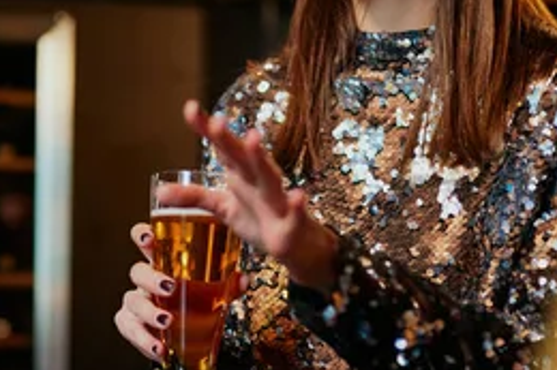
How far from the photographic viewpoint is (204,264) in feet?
5.82

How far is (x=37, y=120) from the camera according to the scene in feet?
20.6

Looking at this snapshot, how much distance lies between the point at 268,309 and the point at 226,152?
636mm

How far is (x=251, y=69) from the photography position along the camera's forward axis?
2.25 meters

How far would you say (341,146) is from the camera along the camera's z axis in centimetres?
204

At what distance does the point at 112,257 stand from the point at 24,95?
0.82 m

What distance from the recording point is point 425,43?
6.72 ft

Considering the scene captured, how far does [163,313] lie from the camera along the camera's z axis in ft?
6.02

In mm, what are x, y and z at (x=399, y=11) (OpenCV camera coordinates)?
(161, -231, 2085)

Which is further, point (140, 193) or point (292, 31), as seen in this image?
point (140, 193)

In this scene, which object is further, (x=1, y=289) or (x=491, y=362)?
(x=1, y=289)

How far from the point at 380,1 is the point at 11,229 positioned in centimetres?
453

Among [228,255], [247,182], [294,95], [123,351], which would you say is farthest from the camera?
[123,351]

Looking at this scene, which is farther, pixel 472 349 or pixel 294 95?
pixel 294 95

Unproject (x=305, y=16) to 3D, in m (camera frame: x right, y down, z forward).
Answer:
(0.04, -0.23, 2.18)

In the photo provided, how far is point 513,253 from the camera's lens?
1.87 meters

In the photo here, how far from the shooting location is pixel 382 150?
202 centimetres

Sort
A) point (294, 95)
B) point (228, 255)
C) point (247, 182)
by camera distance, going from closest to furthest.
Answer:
point (247, 182), point (228, 255), point (294, 95)

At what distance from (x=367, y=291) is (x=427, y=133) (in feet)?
1.58

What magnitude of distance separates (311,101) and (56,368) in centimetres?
424

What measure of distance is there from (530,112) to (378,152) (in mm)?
204

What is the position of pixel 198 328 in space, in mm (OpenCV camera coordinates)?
(-94, 168, 1823)

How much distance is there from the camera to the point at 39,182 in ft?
20.5
